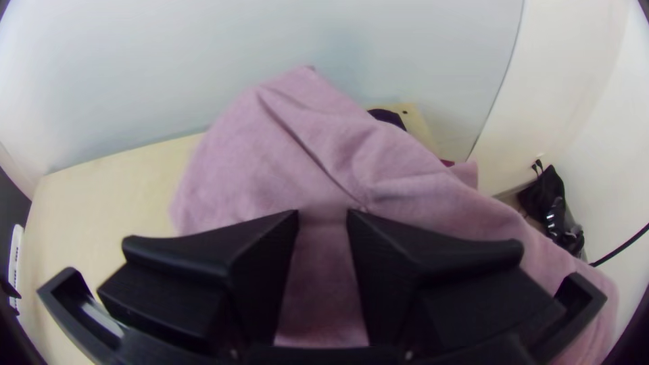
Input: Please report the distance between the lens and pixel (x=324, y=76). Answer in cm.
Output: 34.7cm
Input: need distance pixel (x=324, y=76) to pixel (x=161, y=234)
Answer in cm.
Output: 31.9cm
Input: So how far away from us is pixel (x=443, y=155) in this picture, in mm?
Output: 572mm
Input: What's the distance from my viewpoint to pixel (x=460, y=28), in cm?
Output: 29.4cm
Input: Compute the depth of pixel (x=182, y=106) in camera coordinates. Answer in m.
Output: 0.338m
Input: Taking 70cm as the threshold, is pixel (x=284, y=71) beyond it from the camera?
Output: Nope
